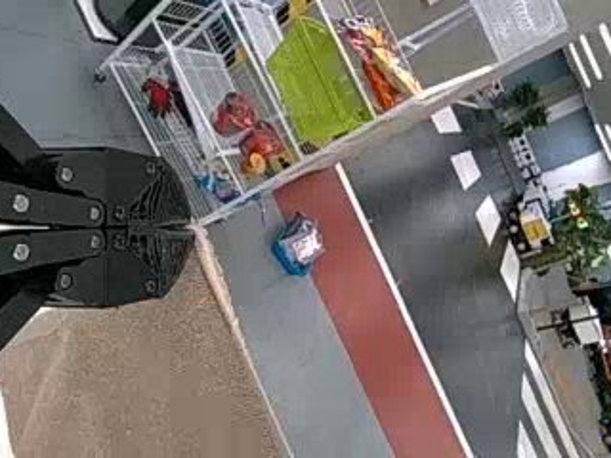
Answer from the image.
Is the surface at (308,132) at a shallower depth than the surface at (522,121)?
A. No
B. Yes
B
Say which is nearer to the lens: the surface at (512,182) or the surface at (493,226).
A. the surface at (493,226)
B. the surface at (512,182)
A
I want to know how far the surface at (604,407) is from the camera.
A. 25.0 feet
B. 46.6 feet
A
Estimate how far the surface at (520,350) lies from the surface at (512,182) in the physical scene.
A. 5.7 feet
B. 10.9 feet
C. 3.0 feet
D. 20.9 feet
D
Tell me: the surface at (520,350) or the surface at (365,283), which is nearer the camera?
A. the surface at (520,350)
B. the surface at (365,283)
B
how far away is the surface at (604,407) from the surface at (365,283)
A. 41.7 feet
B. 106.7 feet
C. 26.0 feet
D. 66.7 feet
C
